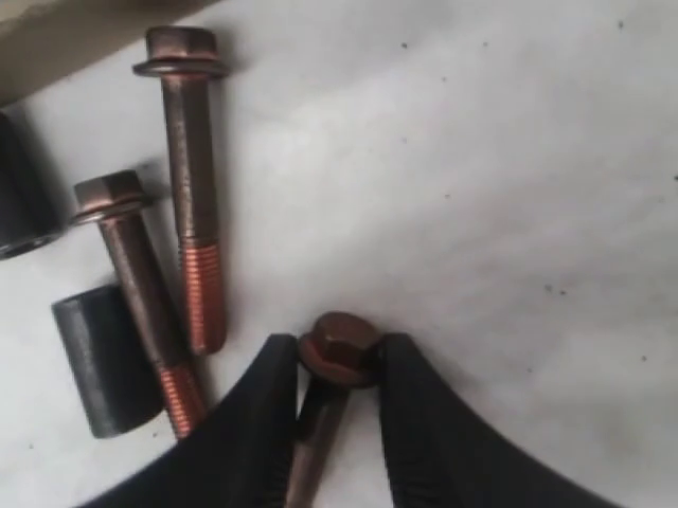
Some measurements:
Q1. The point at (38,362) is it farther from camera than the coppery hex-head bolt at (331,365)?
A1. yes

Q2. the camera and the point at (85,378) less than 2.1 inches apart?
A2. no

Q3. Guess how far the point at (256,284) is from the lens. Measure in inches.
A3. 5.0 inches or so.

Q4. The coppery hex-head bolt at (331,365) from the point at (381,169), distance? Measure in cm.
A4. Roughly 4.5 centimetres.

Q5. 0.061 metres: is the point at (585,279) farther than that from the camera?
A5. yes

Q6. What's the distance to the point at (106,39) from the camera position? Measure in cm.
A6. About 11.7 centimetres.

